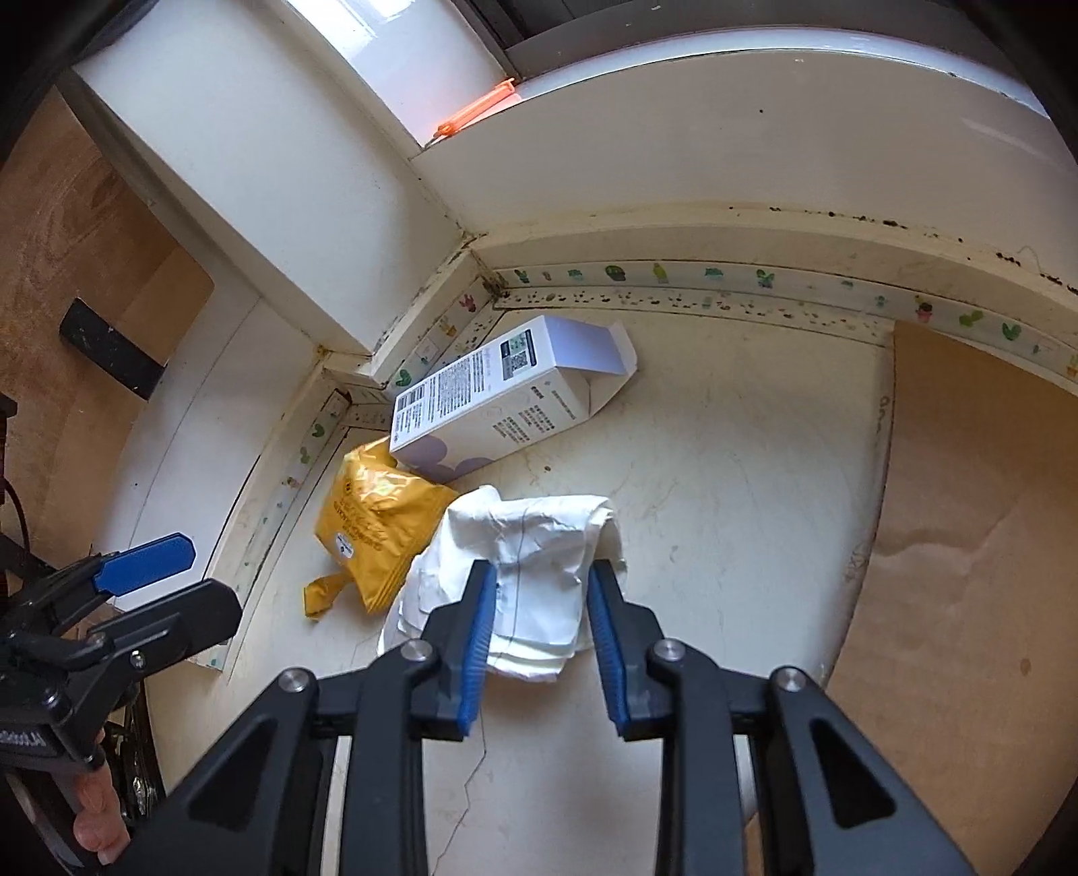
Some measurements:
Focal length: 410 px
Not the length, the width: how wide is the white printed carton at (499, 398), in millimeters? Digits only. 48
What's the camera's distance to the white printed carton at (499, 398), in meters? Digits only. 0.157
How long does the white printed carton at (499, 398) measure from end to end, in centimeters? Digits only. 11.4
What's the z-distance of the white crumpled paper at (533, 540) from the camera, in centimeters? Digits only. 11.4
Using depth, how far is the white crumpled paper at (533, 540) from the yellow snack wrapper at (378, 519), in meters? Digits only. 0.086
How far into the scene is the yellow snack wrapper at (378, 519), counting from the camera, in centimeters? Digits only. 16.7
